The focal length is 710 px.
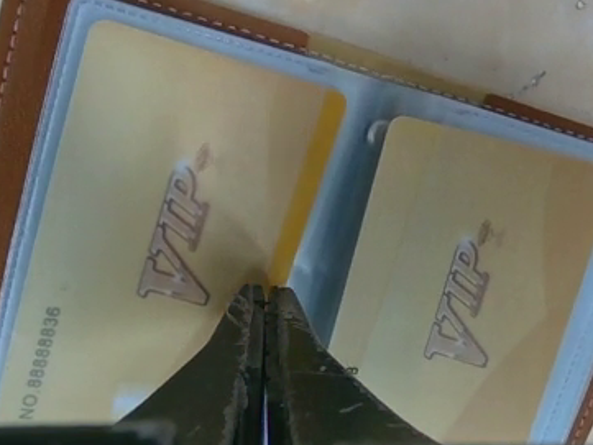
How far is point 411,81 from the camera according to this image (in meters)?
0.156

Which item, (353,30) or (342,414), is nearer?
(342,414)

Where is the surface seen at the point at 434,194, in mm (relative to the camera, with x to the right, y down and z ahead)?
(29, -6, 150)

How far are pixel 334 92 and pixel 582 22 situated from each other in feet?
0.209

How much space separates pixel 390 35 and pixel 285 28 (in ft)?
0.076

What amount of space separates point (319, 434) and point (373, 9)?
10.0 cm

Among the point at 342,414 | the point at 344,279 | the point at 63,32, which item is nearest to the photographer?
the point at 342,414

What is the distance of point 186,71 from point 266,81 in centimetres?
1.6

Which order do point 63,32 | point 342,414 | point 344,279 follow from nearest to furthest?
point 342,414, point 63,32, point 344,279

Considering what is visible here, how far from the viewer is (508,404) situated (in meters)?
0.169

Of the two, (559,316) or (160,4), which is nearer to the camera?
(160,4)

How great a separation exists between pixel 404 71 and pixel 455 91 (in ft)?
0.043

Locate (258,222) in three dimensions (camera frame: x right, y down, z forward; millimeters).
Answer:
(-8, 0, 146)

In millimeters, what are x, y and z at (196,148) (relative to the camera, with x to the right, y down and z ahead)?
(-20, -14, 138)

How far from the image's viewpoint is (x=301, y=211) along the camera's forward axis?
0.148 meters

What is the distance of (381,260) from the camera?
152mm

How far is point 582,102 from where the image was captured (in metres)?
0.168

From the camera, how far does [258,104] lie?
13.9cm

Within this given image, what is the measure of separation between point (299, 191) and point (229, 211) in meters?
0.015

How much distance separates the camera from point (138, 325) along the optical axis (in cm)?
14.5

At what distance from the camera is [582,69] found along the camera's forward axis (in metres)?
0.166

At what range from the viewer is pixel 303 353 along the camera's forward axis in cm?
10.7

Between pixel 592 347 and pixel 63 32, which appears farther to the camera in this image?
pixel 592 347
